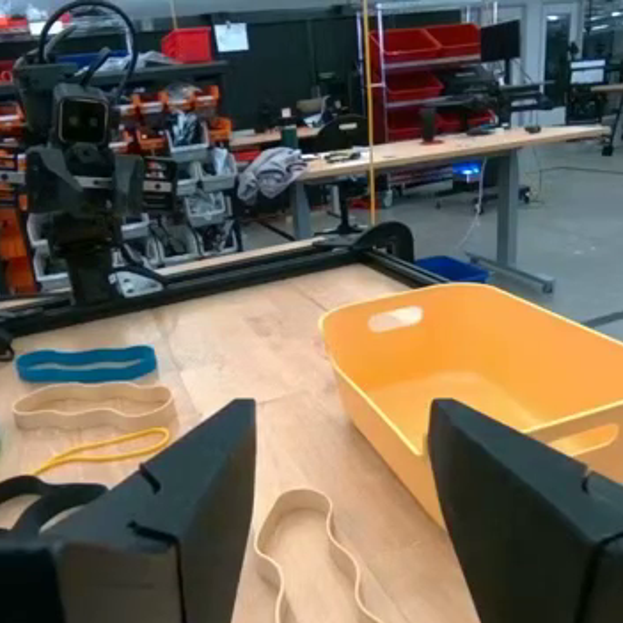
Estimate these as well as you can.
Query: Does the end effector need a leftward or rightward shift to align with the yellow bin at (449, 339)? Tell me briefly.
Result: The answer is right.
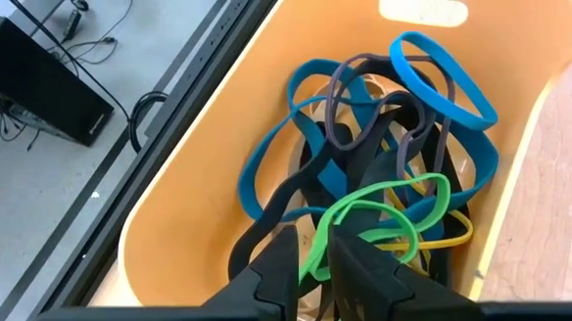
Query: Does the end effector need a leftward or rightward shift to align with the bin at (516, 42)? Tell me briefly.
Result: The answer is right.
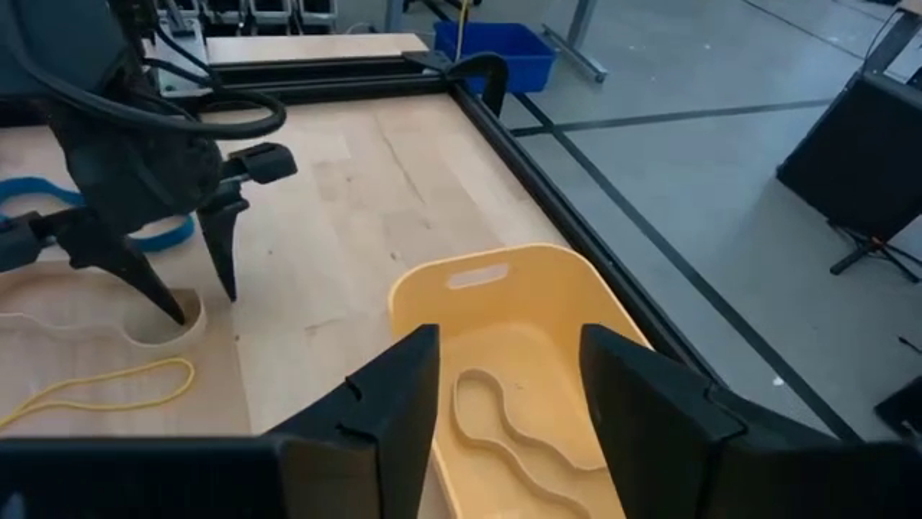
Query: Does the end effector need a leftward or rightward shift to align with the yellow bin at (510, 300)? Tell me briefly.
Result: The answer is right.
